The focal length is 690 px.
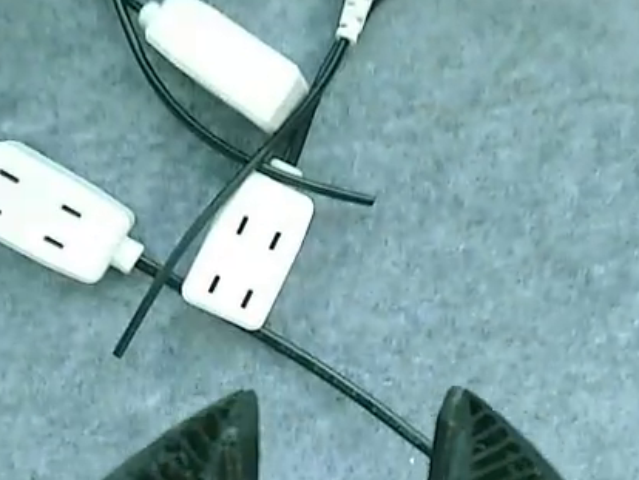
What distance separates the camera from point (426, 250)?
0.259 m

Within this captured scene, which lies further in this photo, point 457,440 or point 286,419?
point 286,419

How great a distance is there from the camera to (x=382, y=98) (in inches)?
10.06

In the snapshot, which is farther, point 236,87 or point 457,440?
point 236,87

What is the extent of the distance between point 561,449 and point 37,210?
0.210 meters

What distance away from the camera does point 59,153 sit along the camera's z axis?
0.252 metres

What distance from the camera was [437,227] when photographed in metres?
0.259

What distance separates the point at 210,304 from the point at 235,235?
2.5 cm

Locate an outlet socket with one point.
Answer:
[246,247]

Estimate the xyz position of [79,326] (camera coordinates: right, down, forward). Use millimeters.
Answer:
(-88, 32, 254)

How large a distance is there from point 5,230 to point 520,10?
0.194m

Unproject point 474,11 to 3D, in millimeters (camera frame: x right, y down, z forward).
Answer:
(55, -81, 254)

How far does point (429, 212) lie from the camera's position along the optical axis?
0.258 metres

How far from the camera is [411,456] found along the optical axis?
263mm

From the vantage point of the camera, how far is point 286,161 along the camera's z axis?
24.5 centimetres

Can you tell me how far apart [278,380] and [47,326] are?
0.087 metres

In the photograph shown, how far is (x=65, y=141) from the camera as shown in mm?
252
